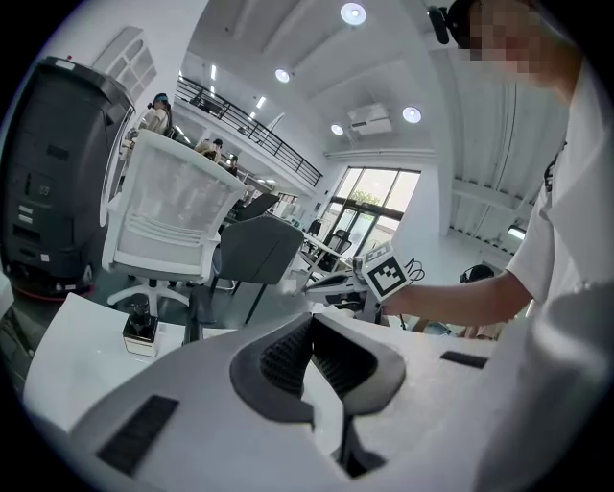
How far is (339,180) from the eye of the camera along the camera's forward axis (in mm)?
5816

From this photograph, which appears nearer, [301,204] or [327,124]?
[327,124]

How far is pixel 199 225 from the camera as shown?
1.764 feet

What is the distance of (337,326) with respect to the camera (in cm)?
8.4

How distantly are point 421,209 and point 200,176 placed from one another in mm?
4532

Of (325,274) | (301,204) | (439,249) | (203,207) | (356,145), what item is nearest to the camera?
(203,207)

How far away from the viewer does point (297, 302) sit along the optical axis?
5.734 feet

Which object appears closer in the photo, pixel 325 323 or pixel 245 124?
pixel 325 323

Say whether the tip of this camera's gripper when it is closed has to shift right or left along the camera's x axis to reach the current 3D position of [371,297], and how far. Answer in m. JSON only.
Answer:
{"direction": "right", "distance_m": 0.101}

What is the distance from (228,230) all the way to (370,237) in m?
4.541

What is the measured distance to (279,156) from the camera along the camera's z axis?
504.0cm

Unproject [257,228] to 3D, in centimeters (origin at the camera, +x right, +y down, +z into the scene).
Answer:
(-22.4, -6.7, 61.1)

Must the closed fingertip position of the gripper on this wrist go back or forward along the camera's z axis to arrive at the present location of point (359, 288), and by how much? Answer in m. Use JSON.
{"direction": "forward", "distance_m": 0.126}

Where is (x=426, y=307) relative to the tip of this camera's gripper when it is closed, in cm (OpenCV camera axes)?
(21.6, 6.8, 11.0)

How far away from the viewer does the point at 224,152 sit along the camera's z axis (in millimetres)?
4217

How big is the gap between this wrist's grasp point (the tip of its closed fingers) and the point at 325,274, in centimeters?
189.8

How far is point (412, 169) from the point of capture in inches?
150.02

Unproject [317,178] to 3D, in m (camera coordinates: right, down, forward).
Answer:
(0.375, -3.053, 6.418)

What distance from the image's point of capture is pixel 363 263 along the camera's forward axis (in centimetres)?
24.4

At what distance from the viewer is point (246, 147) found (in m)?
4.197

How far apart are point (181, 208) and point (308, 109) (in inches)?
240.06

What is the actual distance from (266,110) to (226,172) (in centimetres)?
580.6

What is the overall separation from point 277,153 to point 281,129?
93.9 centimetres

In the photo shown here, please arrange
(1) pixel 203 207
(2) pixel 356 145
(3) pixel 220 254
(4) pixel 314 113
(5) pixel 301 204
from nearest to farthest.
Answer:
(1) pixel 203 207 → (3) pixel 220 254 → (4) pixel 314 113 → (2) pixel 356 145 → (5) pixel 301 204

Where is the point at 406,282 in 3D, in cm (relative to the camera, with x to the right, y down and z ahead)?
(15.8, 6.4, 20.6)

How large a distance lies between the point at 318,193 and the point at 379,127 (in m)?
3.617

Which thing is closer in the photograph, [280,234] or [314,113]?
[280,234]
